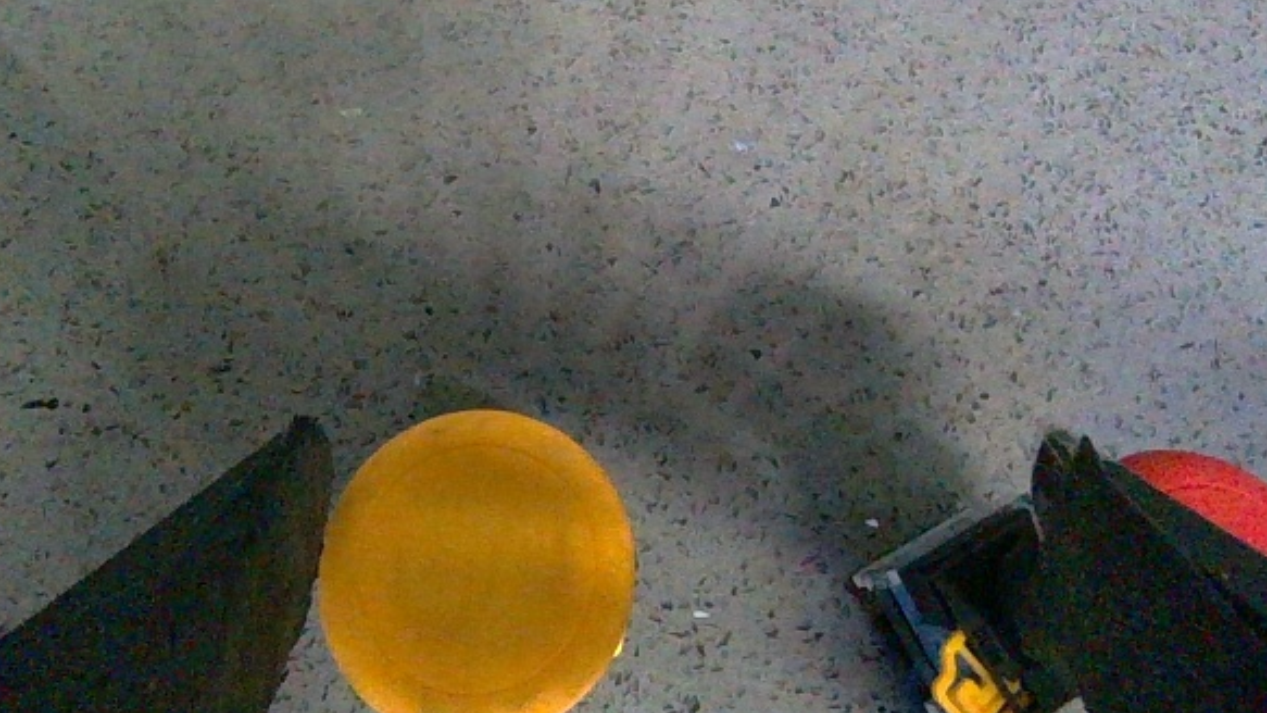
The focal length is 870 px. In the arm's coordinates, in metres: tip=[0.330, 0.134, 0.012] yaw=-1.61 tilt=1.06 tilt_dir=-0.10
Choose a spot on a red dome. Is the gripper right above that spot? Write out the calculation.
Red dome: at (1220, 496)
Going straight down, the gripper lands at: (584, 588)
Error right in the image ≈ 0.077 m
Error up in the image ≈ 0.000 m
Image right, in the arm's axes = (cos(yaw), sin(yaw)) = (cos(-1.61), sin(-1.61)) = (-0.039, -0.999)
Image up, in the arm's axes = (-sin(yaw), cos(yaw)) = (0.999, -0.039)
Move = error right × image right + error up × image up = 0.077 × (-0.039, -0.999) + 0.000 × (0.999, -0.039) = (-0.003, -0.077) m
New position = tip + move = (0.330, 0.134) + (-0.003, -0.077) = (0.327, 0.057) m
Length of the move = √((-0.003)² + (-0.077)²) = 0.077 m
Lined up (within 0.02 m)? 0.077 ≥ 0.02, so no
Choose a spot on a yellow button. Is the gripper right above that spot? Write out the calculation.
Yellow button: at (479, 574)
Going straight down, the gripper lands at: (584, 588)
Error right in the image ≈ -0.022 m
Error up in the image ≈ -0.013 m
Image right, in the arm's axes = (cos(yaw), sin(yaw)) = (cos(-1.61), sin(-1.61)) = (-0.039, -0.999)
Image up, in the arm's axes = (-sin(yaw), cos(yaw)) = (0.999, -0.039)
Move = error right × image right + error up × image up = -0.022 × (-0.039, -0.999) + (-0.013) × (0.999, -0.039) = (-0.012, 0.022) m
New position = tip + move = (0.330, 0.134) + (-0.012, 0.022) = (0.318, 0.156) m
Length of the move = √((-0.012)² + 0.022²) = 0.025 m
Lined up (within 0.02 m)? 0.025 ≥ 0.02, so no
